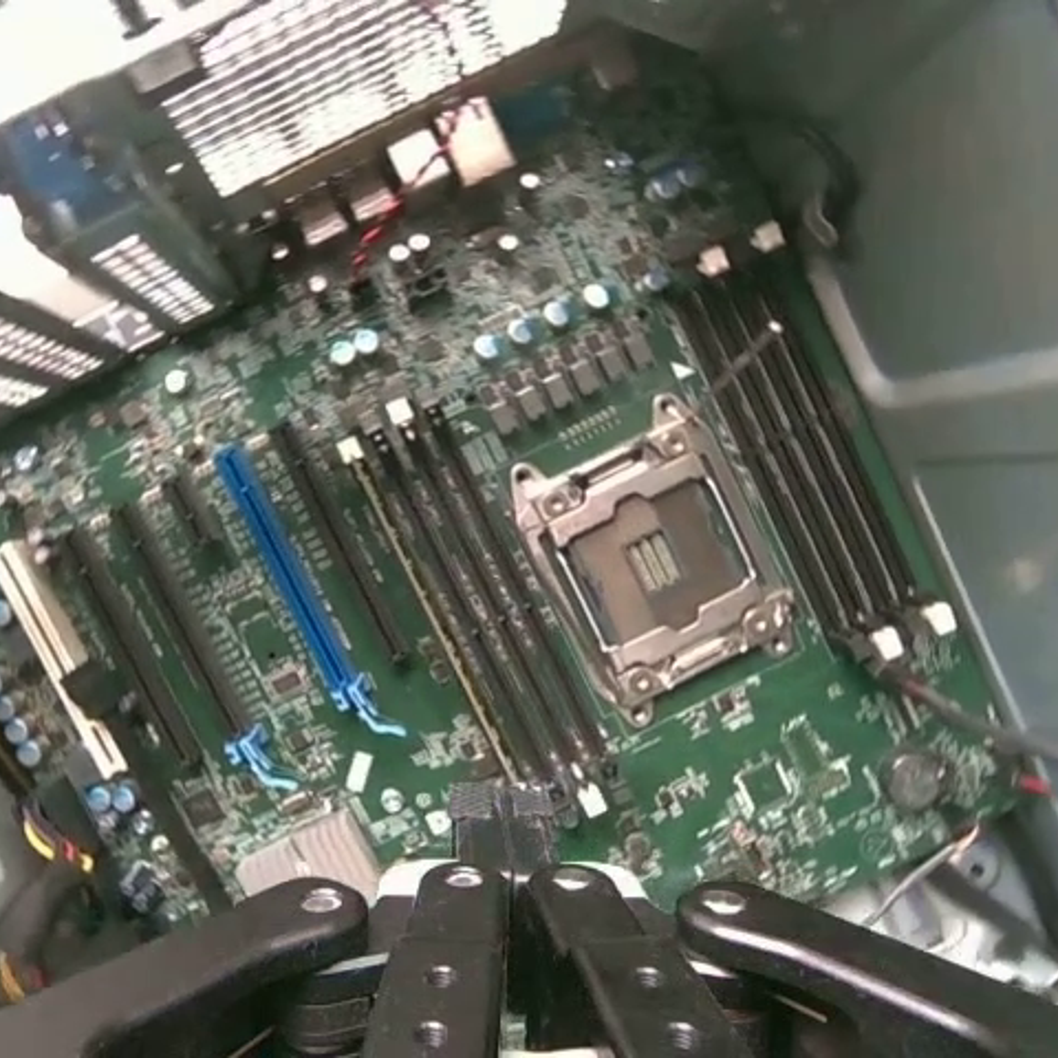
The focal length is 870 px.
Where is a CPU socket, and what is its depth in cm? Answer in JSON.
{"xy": [646, 541], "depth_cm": 31.0}
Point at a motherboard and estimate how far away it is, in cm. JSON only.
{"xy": [523, 497], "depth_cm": 30.7}
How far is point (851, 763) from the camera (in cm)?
31.9
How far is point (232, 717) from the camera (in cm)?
30.0
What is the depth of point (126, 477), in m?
0.304
